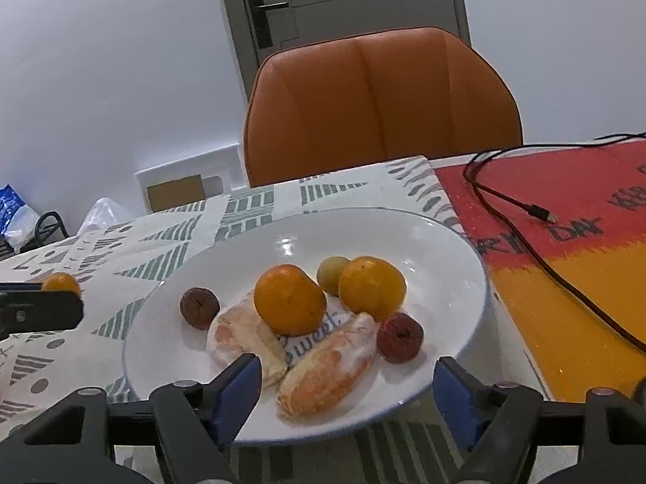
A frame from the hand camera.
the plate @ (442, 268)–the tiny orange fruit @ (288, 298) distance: 91 mm
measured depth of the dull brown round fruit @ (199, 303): 270 mm
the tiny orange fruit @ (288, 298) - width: 45 mm
